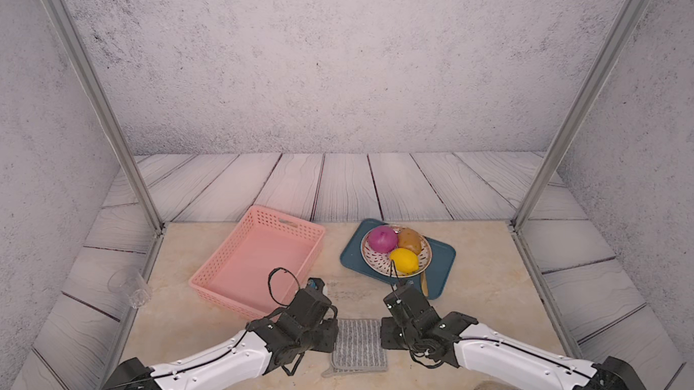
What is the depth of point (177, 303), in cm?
105.0
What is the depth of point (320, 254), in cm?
115.2
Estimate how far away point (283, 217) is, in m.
1.163
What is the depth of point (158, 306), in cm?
105.3
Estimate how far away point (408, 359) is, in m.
0.936
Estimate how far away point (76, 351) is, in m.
0.862
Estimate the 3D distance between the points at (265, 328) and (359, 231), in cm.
64.1
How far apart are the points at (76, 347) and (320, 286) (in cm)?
57.3
